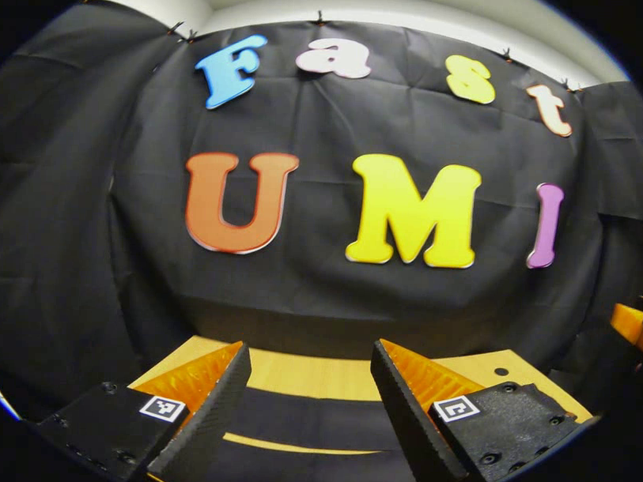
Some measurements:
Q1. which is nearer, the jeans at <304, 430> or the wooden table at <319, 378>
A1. the jeans

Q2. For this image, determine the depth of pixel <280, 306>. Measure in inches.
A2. about 23.1 in

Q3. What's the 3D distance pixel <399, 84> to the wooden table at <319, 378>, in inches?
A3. about 35.9 in

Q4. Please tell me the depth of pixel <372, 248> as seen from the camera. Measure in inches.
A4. about 22.6 in

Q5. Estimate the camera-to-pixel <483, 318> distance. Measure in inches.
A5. about 23.4 in

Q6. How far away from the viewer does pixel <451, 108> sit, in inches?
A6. about 22.2 in

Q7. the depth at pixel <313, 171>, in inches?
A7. about 22.7 in

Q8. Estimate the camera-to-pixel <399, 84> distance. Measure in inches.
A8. about 22.4 in

